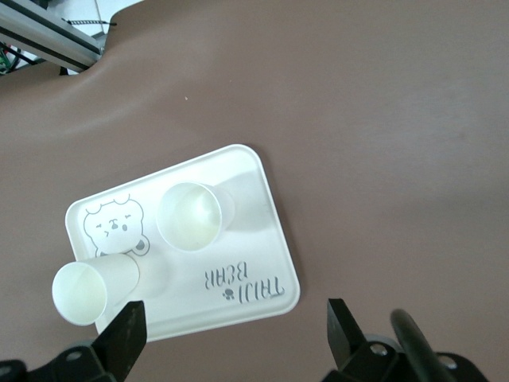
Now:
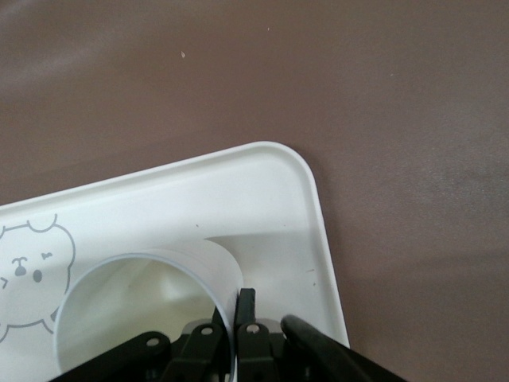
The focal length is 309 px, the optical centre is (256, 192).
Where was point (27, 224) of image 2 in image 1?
[113, 201]
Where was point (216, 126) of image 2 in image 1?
[209, 137]
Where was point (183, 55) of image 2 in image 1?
[186, 98]
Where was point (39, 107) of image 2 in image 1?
[108, 135]
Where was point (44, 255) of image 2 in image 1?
[126, 216]
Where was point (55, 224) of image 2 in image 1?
[129, 199]
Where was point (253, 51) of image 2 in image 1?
[223, 94]
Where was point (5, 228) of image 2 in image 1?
[101, 204]
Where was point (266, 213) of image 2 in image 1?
[240, 179]
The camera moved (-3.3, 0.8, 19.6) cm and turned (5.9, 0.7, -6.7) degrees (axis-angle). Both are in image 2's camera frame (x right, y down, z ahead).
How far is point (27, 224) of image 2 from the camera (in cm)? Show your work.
Match in image 1: (113, 201)
Lens distortion: small
Corrected for the turn = (113, 201) rotated by (-5.9, -0.7, 6.7) degrees = (106, 216)
Shift in x = 106 − 27 = 79 px
Pixels from centre = 106 − 256 = -150 px
Depth = (focal length × move right − pixels from centre × move ahead) / shift = (309 × (-3.3) − (-150) × 19.6) / 79 = (-1019.7 − (-2940)) / 79 = 1920.3 / 79 = 24.3 cm
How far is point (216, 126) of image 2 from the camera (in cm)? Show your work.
Match in image 1: (209, 137)
Lens distortion: small
Corrected for the turn = (209, 137) rotated by (-5.9, -0.7, 6.7) degrees = (211, 164)
Shift in y = 164 − 126 = 38 px
Pixels from centre = 164 − 192 = -28 px
Depth = (focal length × move down − pixels from centre × move ahead) / shift = (309 × 0.8 − (-28) × 19.6) / 38 = (247.2 − (-548.8)) / 38 = 796 / 38 = 20.9 cm
